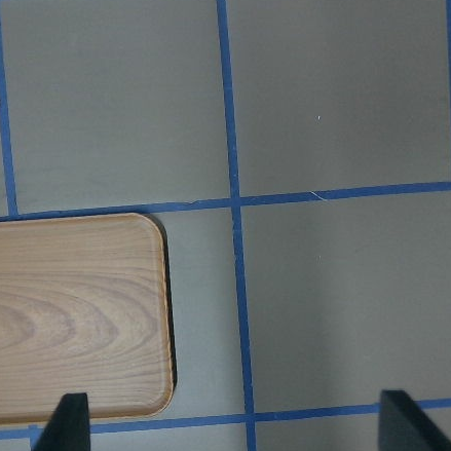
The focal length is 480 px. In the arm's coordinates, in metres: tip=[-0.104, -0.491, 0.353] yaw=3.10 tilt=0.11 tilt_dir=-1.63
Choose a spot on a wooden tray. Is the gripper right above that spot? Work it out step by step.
Wooden tray: pixel (11, 315)
Going straight down, the gripper lands at: (207, 284)
Offset right in the image ≈ -0.217 m
Offset up in the image ≈ -0.030 m
Image right, in the arm's axes = (cos(yaw), sin(yaw)) = (cos(3.10), sin(3.10)) = (-0.999, 0.042)
Image up, in the arm's axes = (-sin(yaw), cos(yaw)) = (-0.042, -0.999)
Move = offset right × image right + offset up × image up = -0.217 × (-0.999, 0.042) + (-0.030) × (-0.042, -0.999) = (0.218, 0.021) m
New position = tip + move = (-0.104, -0.491) + (0.218, 0.021) = (0.114, -0.470) m
Length of the move = √(0.218² + 0.021²) = 0.219 m
Lined up (within 0.02 m)? 0.219 ≥ 0.02, so no
